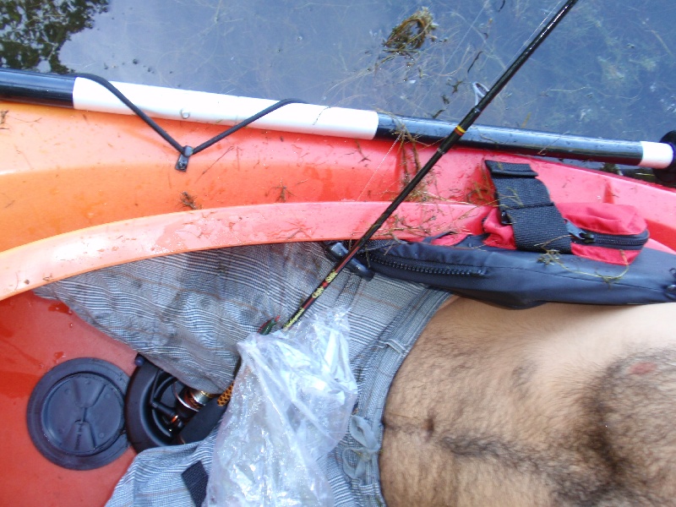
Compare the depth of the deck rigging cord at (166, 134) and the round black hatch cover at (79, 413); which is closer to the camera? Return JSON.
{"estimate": "deck rigging cord"}

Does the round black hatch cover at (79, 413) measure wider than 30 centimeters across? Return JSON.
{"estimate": false}

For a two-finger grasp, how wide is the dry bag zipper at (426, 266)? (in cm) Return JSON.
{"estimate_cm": 1.3}

